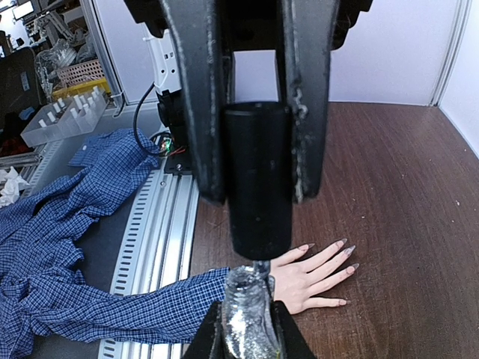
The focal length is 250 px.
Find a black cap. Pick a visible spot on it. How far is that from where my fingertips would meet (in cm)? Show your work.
Where the fingertips would meet: pixel (247, 313), depth ≈ 9.2 cm
Black cap: pixel (258, 179), depth ≈ 5.0 cm
Forward = object depth - fingertip depth = 5.0 - 9.2 = -4.2 cm
Right of the fingertips ≈ 0.1 cm
Down from the fingertips ≈ -5.4 cm
Distance = sqrt(forward^2 + right^2 + down^2) = sqrt((-4.2)^2 + 0.1^2 + (-5.4)^2) = 6.8 cm
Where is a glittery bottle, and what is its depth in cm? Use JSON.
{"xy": [243, 318], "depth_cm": 6.8}
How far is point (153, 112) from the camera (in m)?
0.66
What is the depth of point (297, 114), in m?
0.05
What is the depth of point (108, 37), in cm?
55.0
